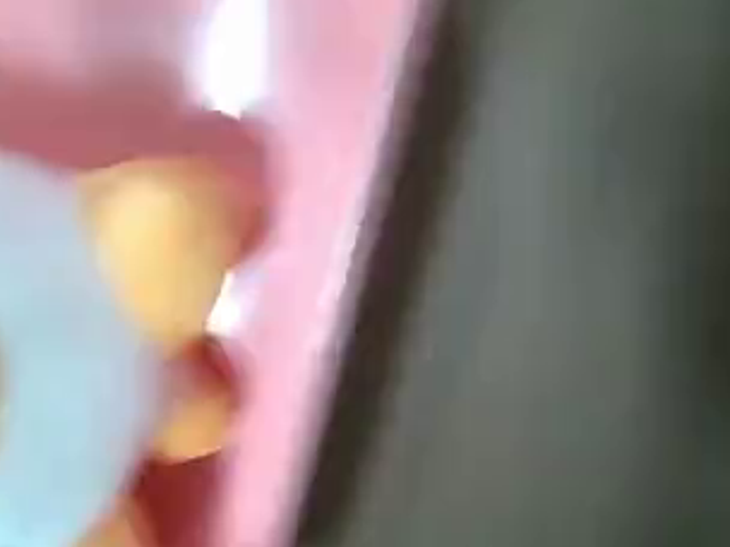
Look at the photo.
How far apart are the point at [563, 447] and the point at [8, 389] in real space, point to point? 21.0 centimetres
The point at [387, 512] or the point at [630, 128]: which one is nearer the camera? the point at [630, 128]
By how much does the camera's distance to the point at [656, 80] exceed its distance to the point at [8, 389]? 4.4 centimetres
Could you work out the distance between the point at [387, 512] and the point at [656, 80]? 20.2 centimetres
